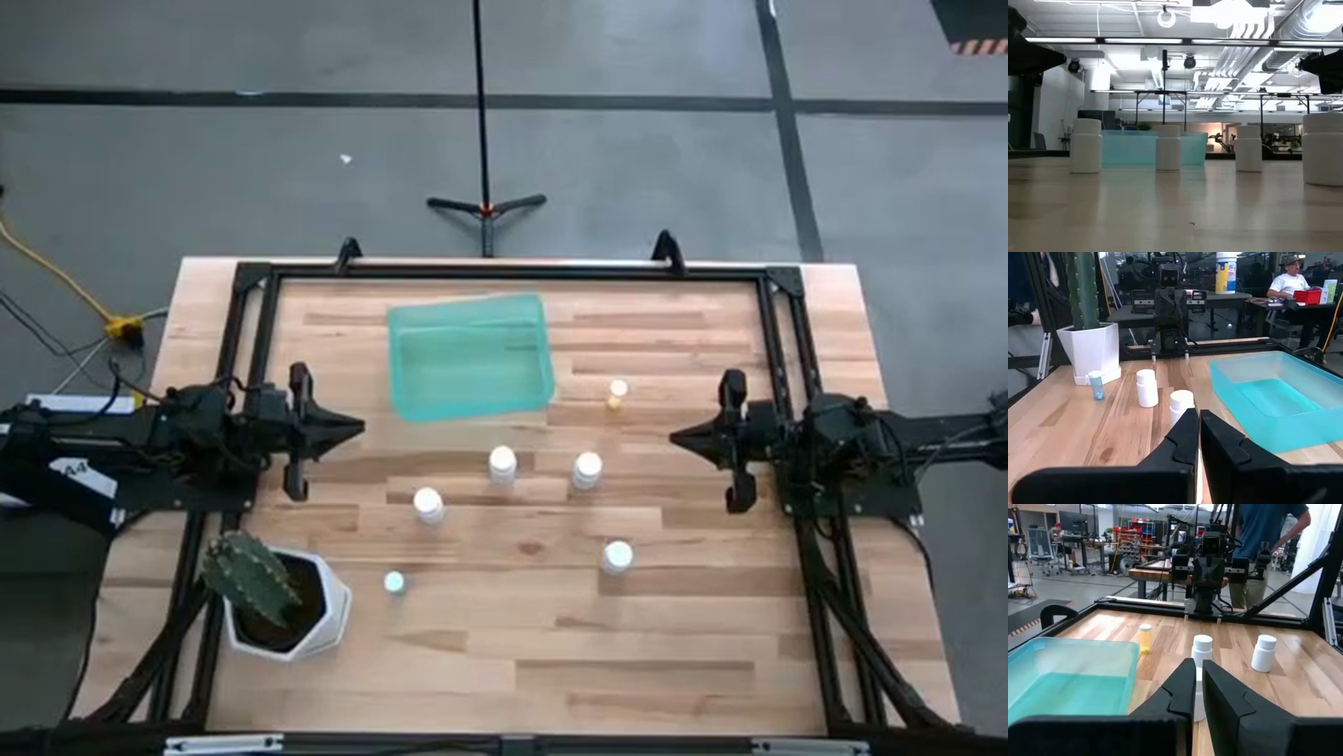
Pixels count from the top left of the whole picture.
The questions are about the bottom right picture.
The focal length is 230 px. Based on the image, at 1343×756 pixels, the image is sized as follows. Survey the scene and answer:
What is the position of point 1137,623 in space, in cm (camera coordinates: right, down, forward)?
(-11.6, -2.0, 69.4)

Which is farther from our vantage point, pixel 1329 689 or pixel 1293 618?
pixel 1293 618

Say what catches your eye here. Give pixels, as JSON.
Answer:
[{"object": "white bottle", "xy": [1201, 647]}, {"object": "person", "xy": [1261, 532]}]

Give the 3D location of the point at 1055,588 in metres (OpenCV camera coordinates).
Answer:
(-2.252, -0.781, 4.284)

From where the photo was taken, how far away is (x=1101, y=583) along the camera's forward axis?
16.082 feet

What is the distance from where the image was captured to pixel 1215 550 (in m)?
0.557

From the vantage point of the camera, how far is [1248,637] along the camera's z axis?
2.109 ft

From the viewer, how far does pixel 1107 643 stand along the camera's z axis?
407 mm

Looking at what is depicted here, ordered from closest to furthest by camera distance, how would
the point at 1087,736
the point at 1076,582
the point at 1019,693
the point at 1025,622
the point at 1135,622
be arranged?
1. the point at 1087,736
2. the point at 1019,693
3. the point at 1135,622
4. the point at 1025,622
5. the point at 1076,582

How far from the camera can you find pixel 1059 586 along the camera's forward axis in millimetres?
4418

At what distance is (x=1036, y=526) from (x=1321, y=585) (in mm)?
5883

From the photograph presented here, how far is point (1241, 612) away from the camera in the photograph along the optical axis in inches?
30.05

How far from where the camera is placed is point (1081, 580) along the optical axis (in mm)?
5006

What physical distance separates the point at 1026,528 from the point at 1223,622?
5.699 m

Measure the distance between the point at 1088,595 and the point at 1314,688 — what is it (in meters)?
3.953

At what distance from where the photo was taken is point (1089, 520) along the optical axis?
5000 millimetres

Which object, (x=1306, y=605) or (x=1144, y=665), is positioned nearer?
(x=1144, y=665)

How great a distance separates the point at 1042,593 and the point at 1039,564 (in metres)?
1.909
